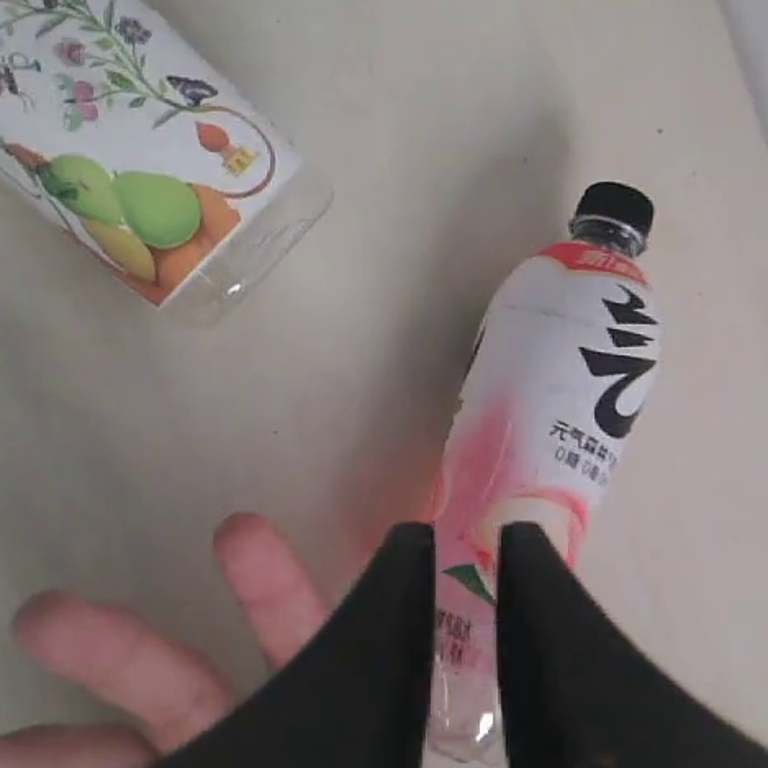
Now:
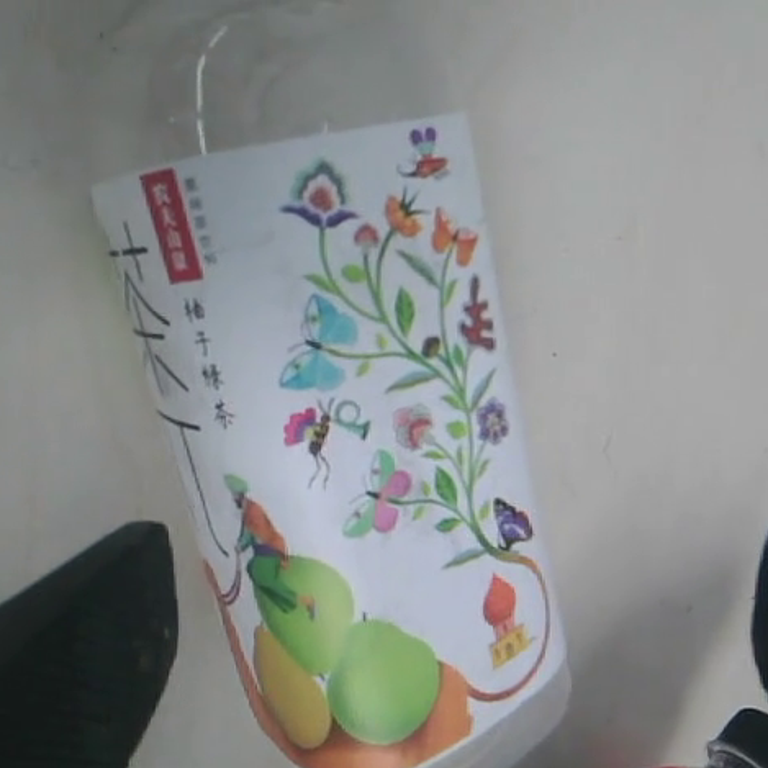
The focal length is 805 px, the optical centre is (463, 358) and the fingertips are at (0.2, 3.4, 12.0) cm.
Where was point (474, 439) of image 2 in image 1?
[123, 45]
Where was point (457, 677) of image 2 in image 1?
[208, 189]
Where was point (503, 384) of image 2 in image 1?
[128, 6]
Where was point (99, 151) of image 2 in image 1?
out of view
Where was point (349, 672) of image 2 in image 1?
[133, 211]
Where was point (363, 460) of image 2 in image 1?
[49, 84]
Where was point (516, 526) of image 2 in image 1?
[197, 89]
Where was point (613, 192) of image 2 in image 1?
out of view
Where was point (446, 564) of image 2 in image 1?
[153, 125]
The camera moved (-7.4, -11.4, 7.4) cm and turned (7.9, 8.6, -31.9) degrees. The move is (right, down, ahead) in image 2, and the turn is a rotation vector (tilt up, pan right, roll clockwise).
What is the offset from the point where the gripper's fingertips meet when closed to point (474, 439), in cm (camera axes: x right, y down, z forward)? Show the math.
Same point in image 1: (123, 45)
Lens distortion: small
Corrected for the turn = (123, 45) rotated by (-7.9, -8.6, 31.9) degrees = (196, -14)
Disparity in y = -14 - 439 = -453 px
Pixels from centre = -14 - 358 = -372 px
Depth = (focal length * move down - pixels from centre * move ahead) / disparity = (805 * (-11.4) - (-372) * 7.4) / (-453) = (-9177 - (-2752.8)) / (-453) = -6424.2 / (-453) = 14.2 cm
Right of the camera = (x - centre x) * depth / focal length = (474 - 463) * 14.2 / 805 = 0.2 cm
Down from the camera = (y - centre y) * depth / focal length = (439 - 358) * 14.2 / 805 = 1.4 cm
From the fingertips = (right, down, depth) - fingertips = (0.2, 1.4, 14.2) - (0.2, 3.4, 12.0) = (0.0, -2.0, 2.2) cm
Between the fingers? no
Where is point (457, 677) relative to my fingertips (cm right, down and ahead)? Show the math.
Same point in image 1: (208, 189)
Lens distortion: small
Corrected for the turn = (208, 189) rotated by (-7.9, -8.6, 31.9) degrees = (187, 148)
Disparity in y = 148 - 677 = -529 px
Pixels from centre = 148 - 358 = -210 px
Depth = (focal length * move down - pixels from centre * move ahead) / disparity = (805 * (-11.4) - (-210) * 7.4) / (-529) = (-9177 - (-1554)) / (-529) = -7623 / (-529) = 14.4 cm
Right of the camera = (x - centre x) * depth / focal length = (457 - 463) * 14.4 / 805 = -0.1 cm
Down from the camera = (y - centre y) * depth / focal length = (677 - 358) * 14.4 / 805 = 5.7 cm
From the fingertips = (right, down, depth) - fingertips = (-0.1, 5.7, 14.4) - (0.2, 3.4, 12.0) = (-0.3, 2.3, 2.4) cm
Between the fingers? no
